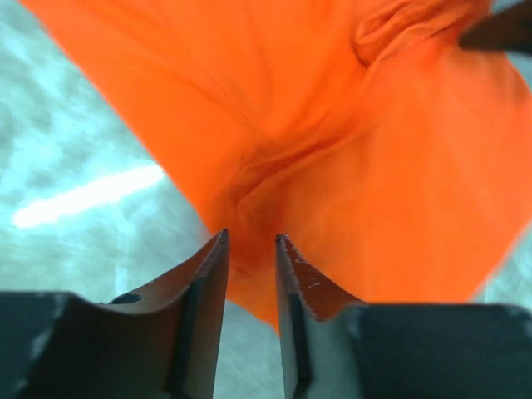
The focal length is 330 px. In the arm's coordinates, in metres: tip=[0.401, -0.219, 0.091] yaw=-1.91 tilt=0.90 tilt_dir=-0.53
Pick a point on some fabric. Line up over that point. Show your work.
Fabric: at (335, 124)
Where the gripper would land: (234, 228)
Error right in the image ≈ 0.067 m
Error up in the image ≈ 0.069 m
Image right, in the arm's axes = (cos(yaw), sin(yaw)) = (cos(-1.91), sin(-1.91)) = (-0.333, -0.943)
Image up, in the arm's axes = (-sin(yaw), cos(yaw)) = (0.943, -0.333)
Move = error right × image right + error up × image up = 0.067 × (-0.333, -0.943) + 0.069 × (0.943, -0.333) = (0.043, -0.086) m
Target = tip + move = (0.401, -0.219) + (0.043, -0.086) = (0.444, -0.305) m
Length of the move = √(0.043² + (-0.086)²) = 0.096 m
Lined up to begin with (within 0.02 m)? 0.096 ≥ 0.02, so no
